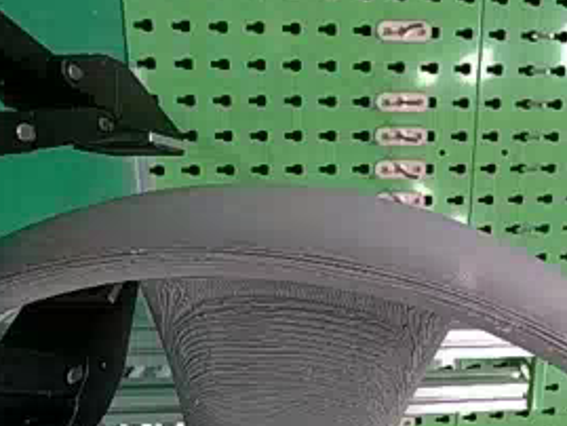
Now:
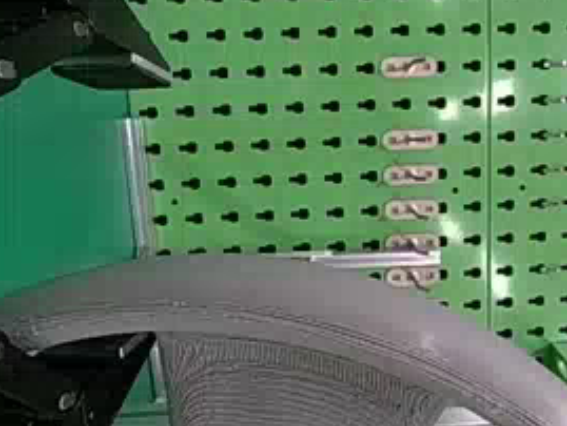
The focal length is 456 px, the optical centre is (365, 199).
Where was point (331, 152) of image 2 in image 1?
[326, 111]
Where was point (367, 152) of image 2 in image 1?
[361, 113]
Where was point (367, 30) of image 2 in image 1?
out of view
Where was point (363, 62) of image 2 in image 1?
[361, 24]
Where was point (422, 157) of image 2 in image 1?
[413, 119]
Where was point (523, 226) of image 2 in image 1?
[503, 189]
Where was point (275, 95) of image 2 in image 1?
[273, 52]
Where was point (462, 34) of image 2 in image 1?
[457, 2]
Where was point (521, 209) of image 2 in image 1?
[502, 173]
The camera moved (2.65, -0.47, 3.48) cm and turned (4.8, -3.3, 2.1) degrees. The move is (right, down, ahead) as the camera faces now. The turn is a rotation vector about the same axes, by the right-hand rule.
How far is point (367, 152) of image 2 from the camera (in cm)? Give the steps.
Same point in image 1: (361, 113)
Lens distortion: small
Without the rotation = (361, 113) rotated by (-4.8, 3.3, -2.1) degrees = (385, 152)
Shift in x = 385 − 367 = 18 px
Pixels from centre = 385 − 365 = 20 px
Depth = (focal length × move right − pixels from centre × move ahead) / shift = (456 × 2.65 − 20 × 3.48) / 18 = (1208.4 − 69.6) / 18 = 1138.8 / 18 = 63.3 cm
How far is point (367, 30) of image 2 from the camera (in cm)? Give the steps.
Same point in image 1: out of view, so can't triangulate
Depth by eye ≈ 64.7 cm
